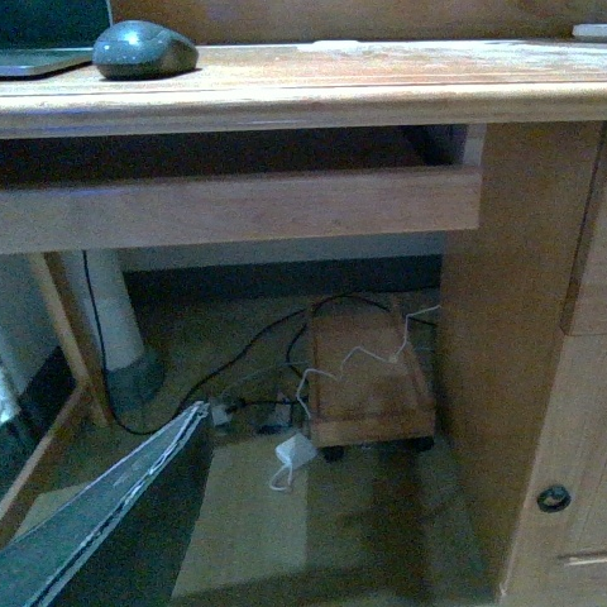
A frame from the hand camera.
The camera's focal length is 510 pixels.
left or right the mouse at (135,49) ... left
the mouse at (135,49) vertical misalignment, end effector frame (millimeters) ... up: 51
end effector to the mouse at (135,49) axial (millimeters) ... 345
